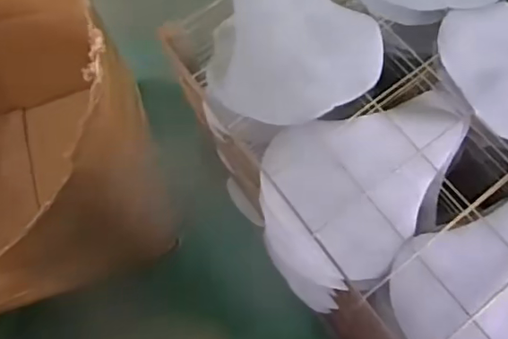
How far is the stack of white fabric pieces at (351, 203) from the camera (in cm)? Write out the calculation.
Opposite edges: (326, 121), (326, 314)
Actual size ≈ 27.6 cm
Size in the image = 314 - 121 = 193 px
Focal length ≈ 530 px
Distance = focal length * actual size / size in the image = 530 * 27.6 / 193 = 75.8 cm
